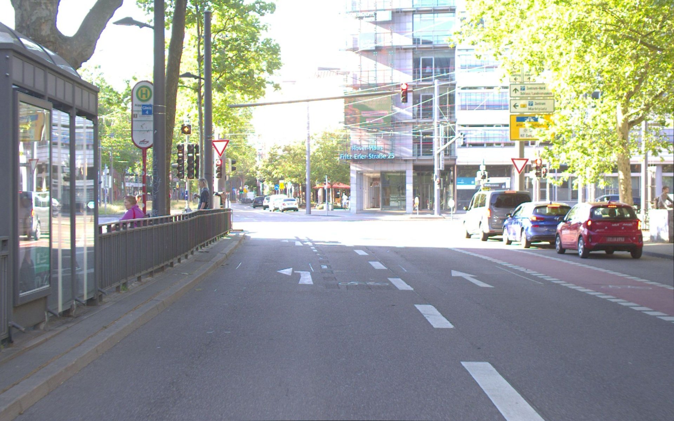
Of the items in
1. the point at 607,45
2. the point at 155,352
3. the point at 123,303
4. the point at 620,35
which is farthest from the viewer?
the point at 607,45

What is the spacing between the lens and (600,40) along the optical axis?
42.8 m

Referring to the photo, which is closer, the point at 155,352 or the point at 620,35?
the point at 155,352

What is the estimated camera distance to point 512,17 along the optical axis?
171 feet

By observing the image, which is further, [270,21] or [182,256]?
[270,21]

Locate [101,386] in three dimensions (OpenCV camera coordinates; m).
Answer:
(-1.85, 1.42, 9.53)

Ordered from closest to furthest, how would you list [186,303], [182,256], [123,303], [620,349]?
[620,349] → [123,303] → [186,303] → [182,256]

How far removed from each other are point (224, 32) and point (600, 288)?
75.0 feet

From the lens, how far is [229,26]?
135ft

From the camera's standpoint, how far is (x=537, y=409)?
29.0 ft

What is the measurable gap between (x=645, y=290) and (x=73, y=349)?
12937 millimetres

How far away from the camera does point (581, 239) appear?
3266 centimetres

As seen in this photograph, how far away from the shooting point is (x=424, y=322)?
14.9 metres

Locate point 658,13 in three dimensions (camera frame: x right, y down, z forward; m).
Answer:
(10.20, -6.02, 37.85)

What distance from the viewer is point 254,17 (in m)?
39.6

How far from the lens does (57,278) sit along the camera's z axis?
11597 millimetres

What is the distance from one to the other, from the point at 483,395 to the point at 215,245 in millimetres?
22288

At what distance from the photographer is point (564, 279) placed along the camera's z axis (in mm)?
23342

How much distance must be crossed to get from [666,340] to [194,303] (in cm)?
655

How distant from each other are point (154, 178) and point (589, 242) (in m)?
12.9

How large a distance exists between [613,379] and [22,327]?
516cm

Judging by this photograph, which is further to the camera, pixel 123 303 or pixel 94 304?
pixel 123 303

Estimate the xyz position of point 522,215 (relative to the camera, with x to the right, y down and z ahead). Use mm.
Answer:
(6267, 305, 40081)
